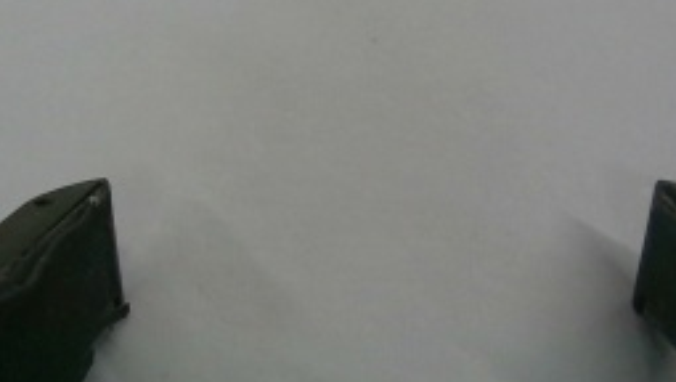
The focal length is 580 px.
**Question:** depth from camera for the spot at [51, 147]
Reply in plain English.
**Answer:** Measured from the camera, the spot at [51, 147] is 11.6 cm away.

**Question:** What distance separates the spot at [526, 351] from the camera? Reply in plain English.
**Answer:** Seen from the camera, the spot at [526, 351] lies at a depth of 10.3 cm.

**Question:** Not the pixel distance, the real one: how far is the spot at [51, 147] from the spot at [348, 94]? Reply in plain English.
**Answer:** In the real scene, the spot at [51, 147] and the spot at [348, 94] are separated by 6.2 cm, point to point.

**Question:** I want to know how far the spot at [542, 83] is from the spot at [35, 115]. Reply in plain English.
**Answer:** The segment joining the spot at [542, 83] and the spot at [35, 115] has a length of 10.8 cm.

**Question:** Check whether the distance from the camera to the spot at [462, 232] exceeds 6 cm. Return a boolean.
**Answer:** true

**Question:** the camera and the spot at [542, 83] less than 7.1 cm apart? Return a boolean.
**Answer:** false

